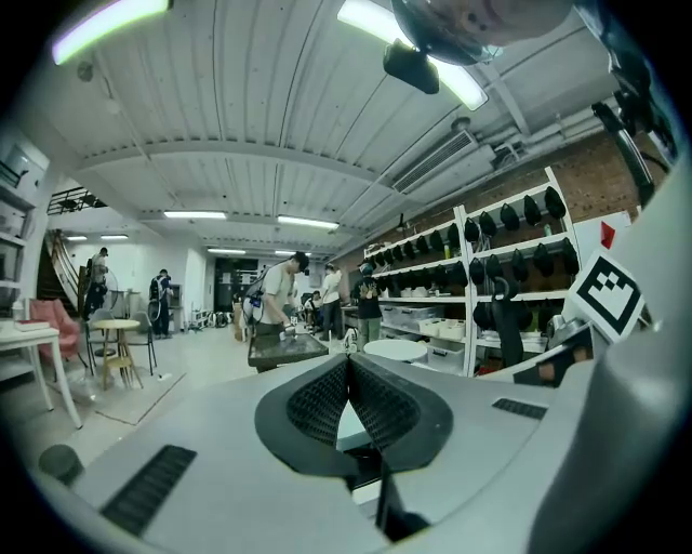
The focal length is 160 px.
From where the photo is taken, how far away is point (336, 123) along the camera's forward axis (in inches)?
62.77

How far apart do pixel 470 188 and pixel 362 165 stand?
181.2cm

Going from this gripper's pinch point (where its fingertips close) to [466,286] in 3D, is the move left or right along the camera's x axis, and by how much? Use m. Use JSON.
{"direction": "right", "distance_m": 1.344}

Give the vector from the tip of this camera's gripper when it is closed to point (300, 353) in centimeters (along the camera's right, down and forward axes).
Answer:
(-38.4, 60.3, 113.1)

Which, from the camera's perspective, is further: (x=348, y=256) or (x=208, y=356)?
(x=348, y=256)

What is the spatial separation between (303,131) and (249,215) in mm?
2895

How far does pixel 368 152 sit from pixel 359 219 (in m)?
2.351

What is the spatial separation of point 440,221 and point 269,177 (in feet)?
10.533

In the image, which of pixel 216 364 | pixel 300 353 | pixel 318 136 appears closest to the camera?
pixel 300 353

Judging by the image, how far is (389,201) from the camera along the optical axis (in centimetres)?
346.9

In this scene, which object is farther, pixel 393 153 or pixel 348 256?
pixel 348 256

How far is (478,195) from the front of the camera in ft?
6.548

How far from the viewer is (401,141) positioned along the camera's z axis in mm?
1828

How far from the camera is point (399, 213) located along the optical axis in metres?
3.701

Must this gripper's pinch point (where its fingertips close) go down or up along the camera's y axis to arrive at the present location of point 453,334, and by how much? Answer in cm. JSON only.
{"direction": "down", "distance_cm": 65.0}

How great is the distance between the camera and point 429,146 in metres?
1.835

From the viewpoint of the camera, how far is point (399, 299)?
2607mm

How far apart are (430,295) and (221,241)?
6434mm

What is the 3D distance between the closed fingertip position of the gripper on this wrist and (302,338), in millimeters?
1796

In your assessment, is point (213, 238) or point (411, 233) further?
point (213, 238)

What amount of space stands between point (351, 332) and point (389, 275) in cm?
145.5

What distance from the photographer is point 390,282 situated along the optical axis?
2781 mm

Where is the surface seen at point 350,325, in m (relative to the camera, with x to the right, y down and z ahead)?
(0.162, 1.569, 4.843)

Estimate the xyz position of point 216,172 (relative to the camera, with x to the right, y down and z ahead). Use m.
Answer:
(-2.236, -1.764, 2.114)

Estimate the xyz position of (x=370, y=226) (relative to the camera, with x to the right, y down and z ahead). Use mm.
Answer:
(760, -1454, 4857)

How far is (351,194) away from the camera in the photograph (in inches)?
126.27

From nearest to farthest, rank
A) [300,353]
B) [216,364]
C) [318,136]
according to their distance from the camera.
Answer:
[300,353], [318,136], [216,364]
